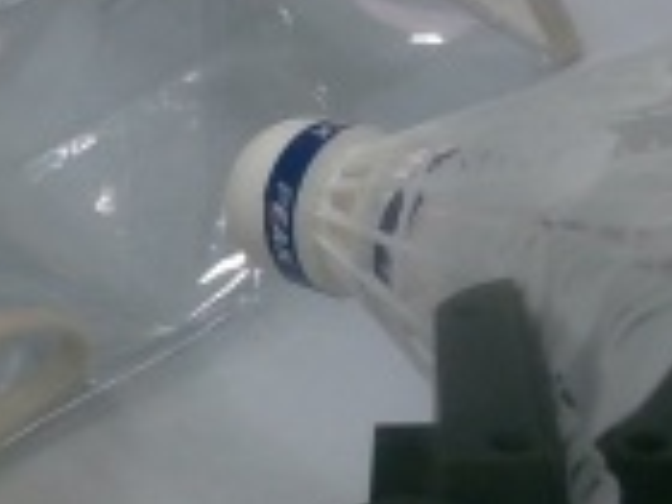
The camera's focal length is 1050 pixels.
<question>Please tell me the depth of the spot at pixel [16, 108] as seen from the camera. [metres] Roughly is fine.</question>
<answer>It's about 0.39 metres away.</answer>
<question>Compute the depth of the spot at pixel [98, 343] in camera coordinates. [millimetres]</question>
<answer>That's 306 millimetres.</answer>
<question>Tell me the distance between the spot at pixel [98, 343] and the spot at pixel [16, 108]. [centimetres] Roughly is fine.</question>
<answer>My estimate is 13 centimetres.</answer>
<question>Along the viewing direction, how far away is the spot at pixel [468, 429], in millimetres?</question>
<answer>Maybe 82 millimetres.</answer>
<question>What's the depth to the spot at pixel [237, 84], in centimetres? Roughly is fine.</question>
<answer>Estimated at 37 centimetres.</answer>
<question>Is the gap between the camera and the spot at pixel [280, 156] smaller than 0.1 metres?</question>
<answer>No.</answer>
